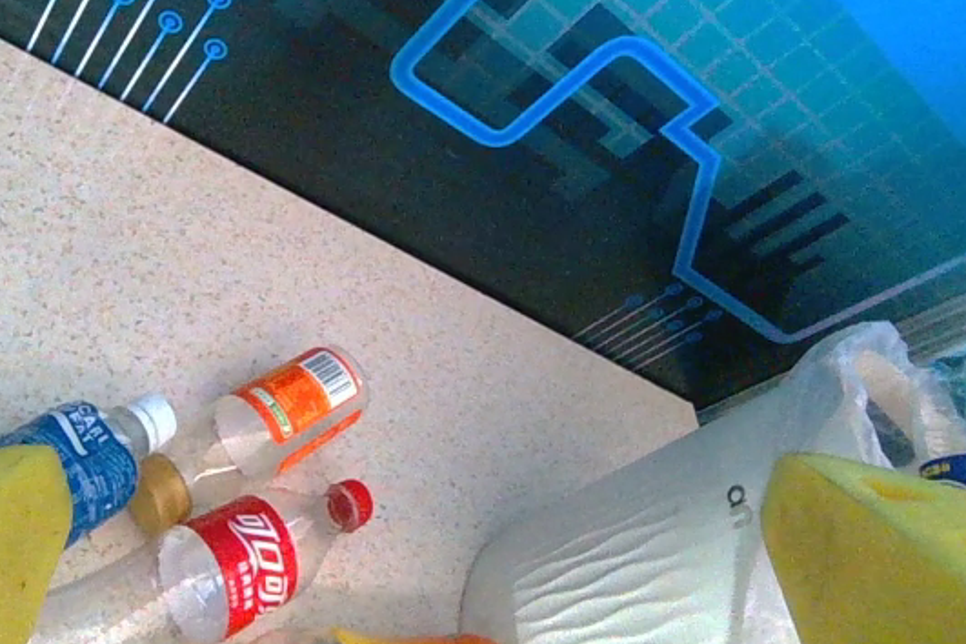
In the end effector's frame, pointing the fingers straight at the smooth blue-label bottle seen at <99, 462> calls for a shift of 0.150 meters to the left and 0.180 meters down.
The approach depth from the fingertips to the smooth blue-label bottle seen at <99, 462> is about 0.178 meters.
